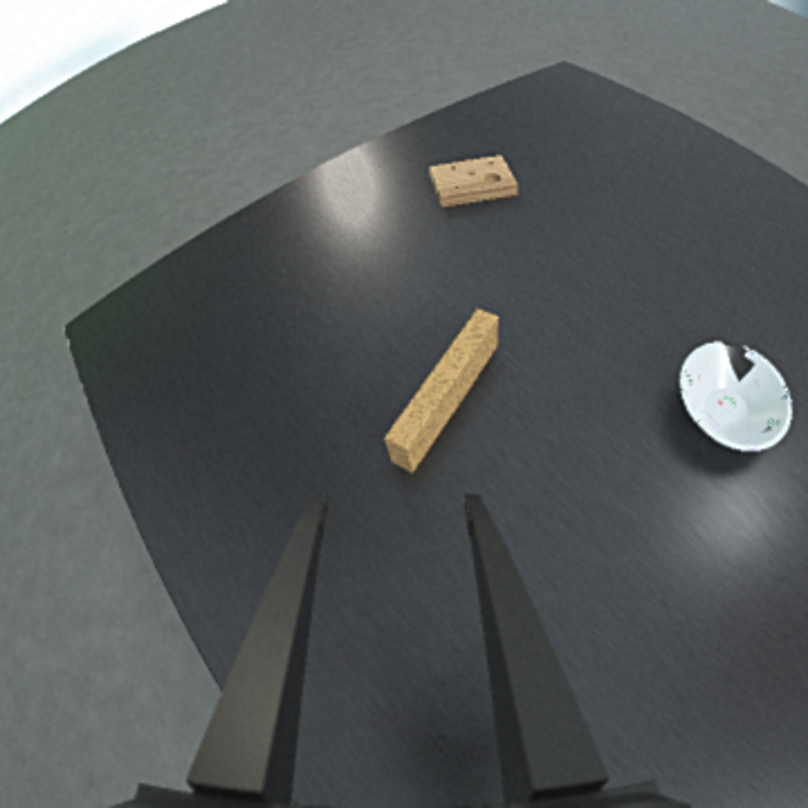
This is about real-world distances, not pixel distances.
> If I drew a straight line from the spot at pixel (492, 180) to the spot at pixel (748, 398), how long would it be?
0.31 m.
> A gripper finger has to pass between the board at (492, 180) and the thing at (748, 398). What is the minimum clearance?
0.23 m.
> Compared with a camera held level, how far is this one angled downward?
57°.
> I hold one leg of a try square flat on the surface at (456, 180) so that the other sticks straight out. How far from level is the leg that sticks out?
89°.
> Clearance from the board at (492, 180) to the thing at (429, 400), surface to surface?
0.16 m.
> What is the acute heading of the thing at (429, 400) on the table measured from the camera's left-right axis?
57°.
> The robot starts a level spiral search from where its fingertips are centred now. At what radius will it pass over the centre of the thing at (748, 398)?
0.24 m.
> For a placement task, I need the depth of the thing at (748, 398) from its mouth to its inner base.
0.02 m.
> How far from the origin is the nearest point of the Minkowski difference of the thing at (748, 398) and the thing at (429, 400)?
0.13 m.
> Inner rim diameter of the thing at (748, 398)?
0.08 m.
